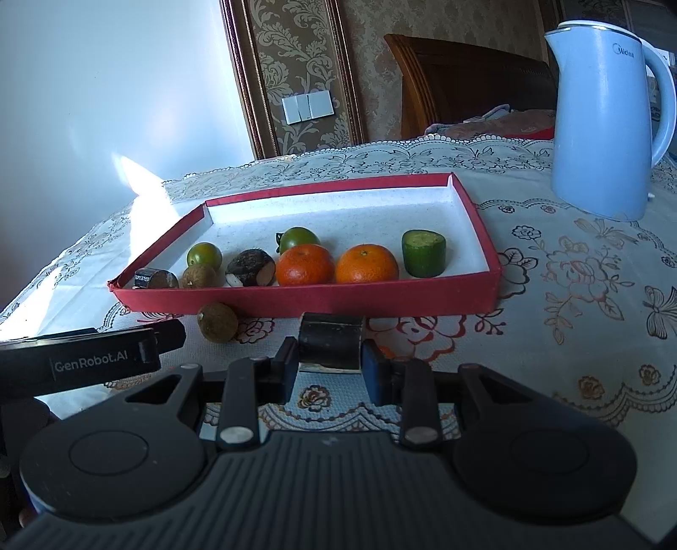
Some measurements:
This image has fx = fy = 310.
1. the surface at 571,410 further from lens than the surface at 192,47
No
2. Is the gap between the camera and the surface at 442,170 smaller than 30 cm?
No
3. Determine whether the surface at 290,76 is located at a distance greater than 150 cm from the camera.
No
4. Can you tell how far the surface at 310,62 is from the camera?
Around 86.3 cm
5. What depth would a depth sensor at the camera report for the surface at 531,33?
Around 147.9 cm
